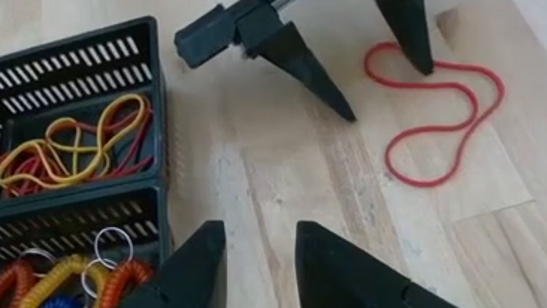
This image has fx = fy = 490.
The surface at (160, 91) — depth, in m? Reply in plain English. 0.277 m.
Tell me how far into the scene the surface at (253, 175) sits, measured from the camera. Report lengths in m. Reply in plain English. 0.297 m from the camera.
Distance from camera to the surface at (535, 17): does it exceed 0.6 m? no
